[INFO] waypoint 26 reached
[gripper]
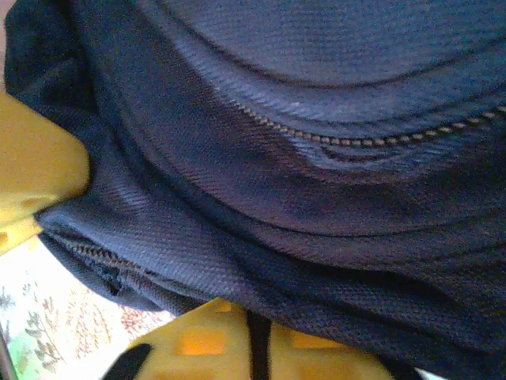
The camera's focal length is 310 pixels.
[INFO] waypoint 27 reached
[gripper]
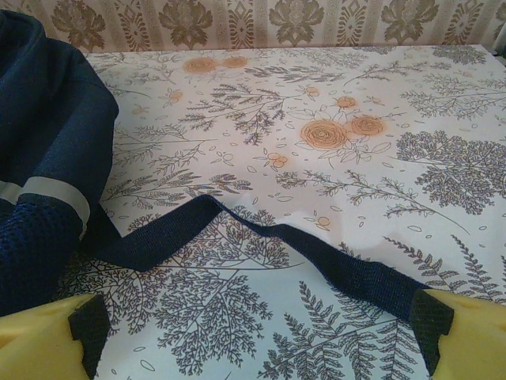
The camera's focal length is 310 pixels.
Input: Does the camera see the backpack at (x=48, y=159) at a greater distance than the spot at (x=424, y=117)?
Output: no
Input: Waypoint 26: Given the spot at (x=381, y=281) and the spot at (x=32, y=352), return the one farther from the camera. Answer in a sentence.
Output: Of the spot at (x=381, y=281) and the spot at (x=32, y=352), the one farther from the camera is the spot at (x=32, y=352).
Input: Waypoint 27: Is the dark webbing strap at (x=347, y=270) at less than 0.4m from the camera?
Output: yes
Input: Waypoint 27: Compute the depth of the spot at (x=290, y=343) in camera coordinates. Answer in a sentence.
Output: From where the picture was taken, the spot at (x=290, y=343) is about 0.157m away.
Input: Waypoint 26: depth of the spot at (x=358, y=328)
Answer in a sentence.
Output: The camera depth at the spot at (x=358, y=328) is 0.064m.
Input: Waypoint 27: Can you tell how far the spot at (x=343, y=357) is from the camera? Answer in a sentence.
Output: From the look of it, the spot at (x=343, y=357) is 0.152m from the camera.
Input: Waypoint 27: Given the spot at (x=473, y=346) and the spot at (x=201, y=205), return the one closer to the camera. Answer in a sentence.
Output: In the depth comparison of the spot at (x=473, y=346) and the spot at (x=201, y=205), the closer one is the spot at (x=473, y=346).
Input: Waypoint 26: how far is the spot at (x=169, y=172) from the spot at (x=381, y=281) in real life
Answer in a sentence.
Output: A straight line from the spot at (x=381, y=281) to the spot at (x=169, y=172) would be 0.058m long.
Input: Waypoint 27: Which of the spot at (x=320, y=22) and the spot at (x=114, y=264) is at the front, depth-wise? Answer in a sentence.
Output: In the depth comparison of the spot at (x=320, y=22) and the spot at (x=114, y=264), the closer one is the spot at (x=114, y=264).
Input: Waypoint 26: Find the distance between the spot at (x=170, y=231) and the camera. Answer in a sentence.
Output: The camera is separated from the spot at (x=170, y=231) by 0.076m.
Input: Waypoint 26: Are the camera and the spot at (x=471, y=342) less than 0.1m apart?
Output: yes
